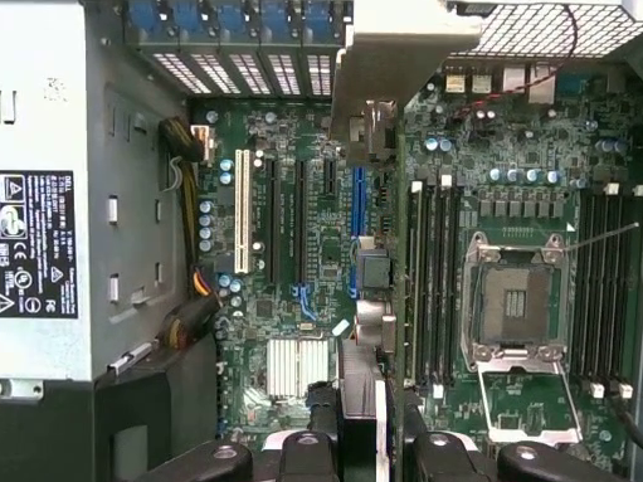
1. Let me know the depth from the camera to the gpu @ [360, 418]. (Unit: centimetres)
12 cm
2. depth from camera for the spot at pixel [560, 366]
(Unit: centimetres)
34 cm
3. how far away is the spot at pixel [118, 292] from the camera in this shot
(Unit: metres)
0.25 m
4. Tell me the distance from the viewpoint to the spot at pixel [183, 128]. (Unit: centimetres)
29 cm
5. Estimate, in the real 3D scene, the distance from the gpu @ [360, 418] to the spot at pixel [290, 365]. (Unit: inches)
10 in
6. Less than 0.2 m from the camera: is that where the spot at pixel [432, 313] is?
no
